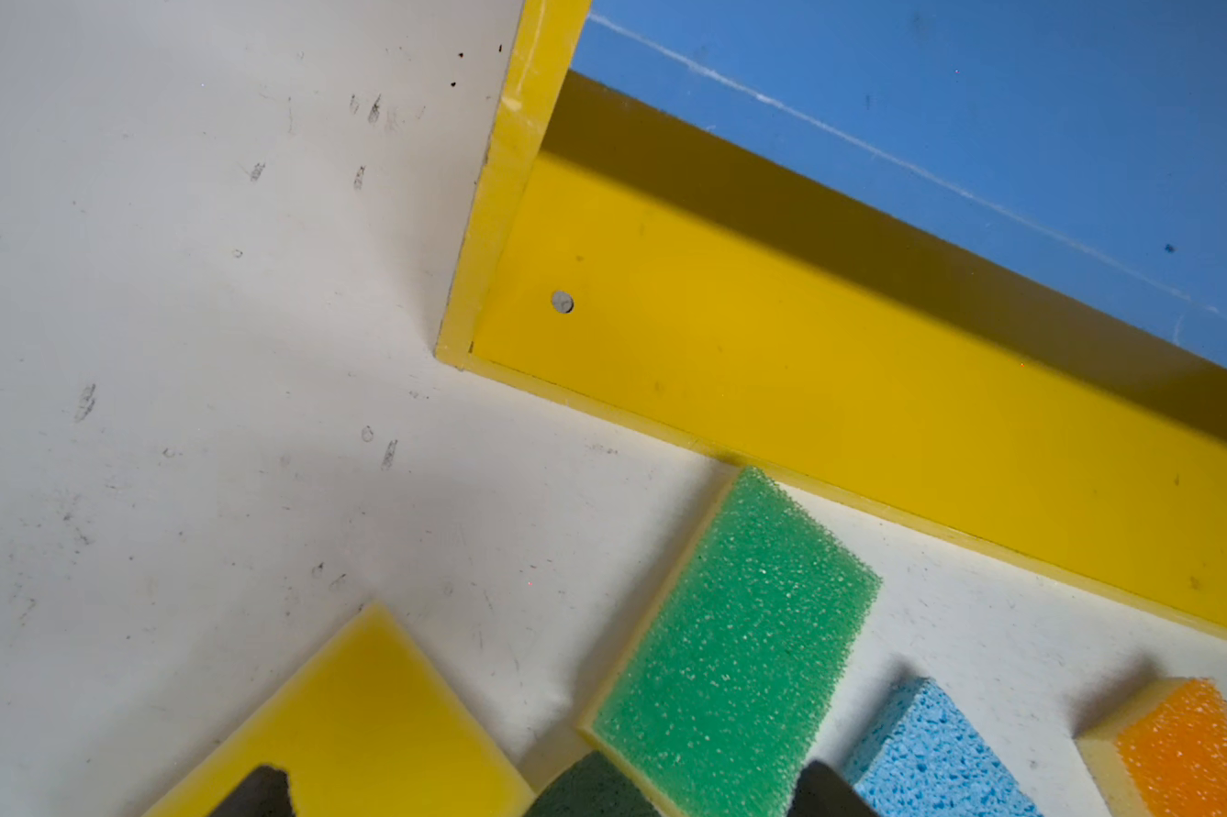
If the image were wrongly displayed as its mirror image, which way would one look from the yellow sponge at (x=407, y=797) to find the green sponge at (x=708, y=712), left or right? left
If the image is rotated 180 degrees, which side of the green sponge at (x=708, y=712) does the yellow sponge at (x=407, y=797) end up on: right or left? right
